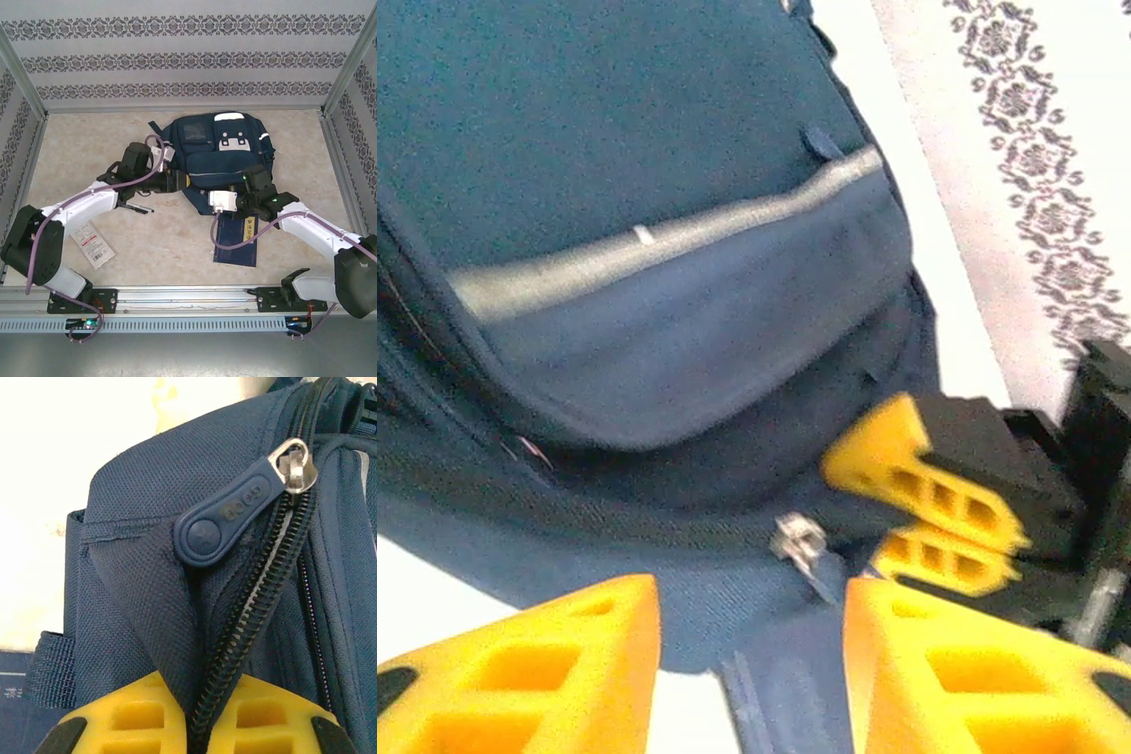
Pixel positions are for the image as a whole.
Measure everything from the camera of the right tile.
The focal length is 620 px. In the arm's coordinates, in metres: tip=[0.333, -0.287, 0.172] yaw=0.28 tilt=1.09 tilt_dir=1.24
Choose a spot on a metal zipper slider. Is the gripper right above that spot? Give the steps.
Metal zipper slider: at (800, 544)
Going straight down, the gripper lands at: (385, 602)
Gap right in the image ≈ 0.046 m
Gap up in the image ≈ 0.014 m
Image right, in the arm's axes = (cos(yaw), sin(yaw)) = (cos(0.28), sin(0.28)) = (0.961, 0.276)
Image up, in the arm's axes = (-sin(yaw), cos(yaw)) = (-0.276, 0.961)
Move = gap right · image right + gap up · image up = 0.046 · (0.961, 0.276) + 0.014 · (-0.276, 0.961) = (0.040, 0.026) m
Goal = tip + move = (0.333, -0.287) + (0.040, 0.026) = (0.373, -0.261) m
Distance to move = √(0.040² + 0.026²) = 0.048 m
Lined up (within 0.02 m)? 0.048 ≥ 0.02, so no
